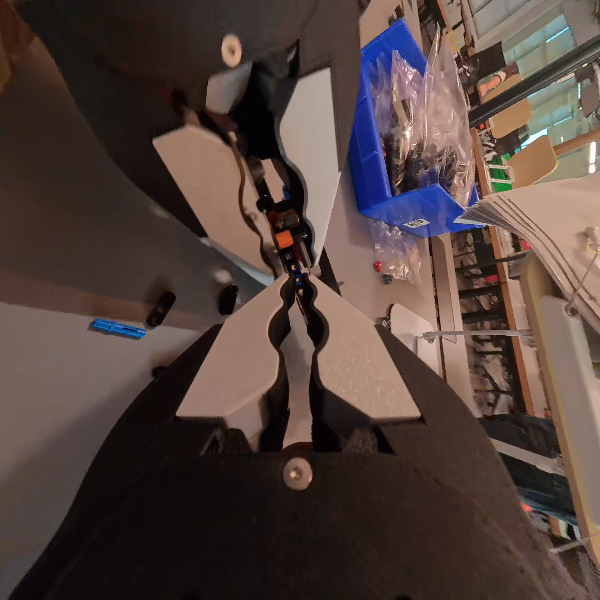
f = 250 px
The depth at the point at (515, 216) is two hundred eighty millimetres.
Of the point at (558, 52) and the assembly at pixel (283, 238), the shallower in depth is the assembly at pixel (283, 238).
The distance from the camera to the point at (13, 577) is one hundred one millimetres.
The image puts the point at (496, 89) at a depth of one thousand eight hundred thirty-three millimetres.
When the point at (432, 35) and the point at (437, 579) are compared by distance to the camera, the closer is the point at (437, 579).
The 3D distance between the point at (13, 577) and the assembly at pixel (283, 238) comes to one hundred eighty-two millimetres.
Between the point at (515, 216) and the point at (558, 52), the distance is eight thousand ninety-four millimetres.
